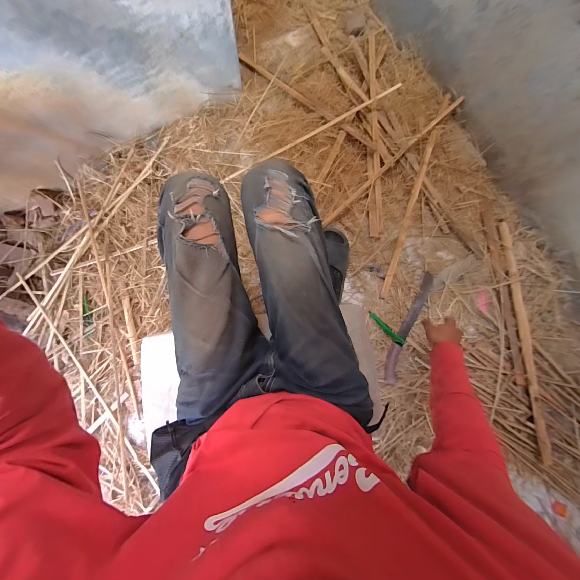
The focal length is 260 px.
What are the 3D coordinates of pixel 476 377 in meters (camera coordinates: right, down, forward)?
(0.642, 0.300, 0.885)

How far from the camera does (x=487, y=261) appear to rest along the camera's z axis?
36.83 inches

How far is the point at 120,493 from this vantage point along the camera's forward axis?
750mm

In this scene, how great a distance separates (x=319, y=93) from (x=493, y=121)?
25.45 inches

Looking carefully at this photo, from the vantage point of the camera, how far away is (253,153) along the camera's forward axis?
3.074 feet

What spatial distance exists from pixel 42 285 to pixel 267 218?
2.883 feet

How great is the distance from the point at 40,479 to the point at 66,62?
86.0cm

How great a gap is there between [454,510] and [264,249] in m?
0.410

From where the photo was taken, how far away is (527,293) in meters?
0.981

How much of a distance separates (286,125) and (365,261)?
0.578m

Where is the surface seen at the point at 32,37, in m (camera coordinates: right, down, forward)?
(-0.549, -0.539, 0.548)

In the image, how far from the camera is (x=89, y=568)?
0.223 meters

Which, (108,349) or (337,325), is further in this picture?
(108,349)

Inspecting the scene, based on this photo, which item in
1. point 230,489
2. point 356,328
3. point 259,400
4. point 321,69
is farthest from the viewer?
point 321,69

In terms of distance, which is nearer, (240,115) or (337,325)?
(337,325)

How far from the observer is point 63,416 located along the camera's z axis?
30.1cm

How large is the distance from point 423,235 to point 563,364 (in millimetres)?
711

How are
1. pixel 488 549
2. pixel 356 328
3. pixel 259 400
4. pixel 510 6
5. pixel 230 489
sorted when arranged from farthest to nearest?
pixel 510 6, pixel 356 328, pixel 259 400, pixel 230 489, pixel 488 549

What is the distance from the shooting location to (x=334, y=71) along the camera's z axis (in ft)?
3.336

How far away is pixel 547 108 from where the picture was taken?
79.6 centimetres

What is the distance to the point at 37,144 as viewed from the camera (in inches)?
29.26

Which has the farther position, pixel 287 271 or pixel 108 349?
pixel 108 349

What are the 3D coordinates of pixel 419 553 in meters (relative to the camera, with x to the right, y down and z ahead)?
(0.108, 0.220, 0.214)
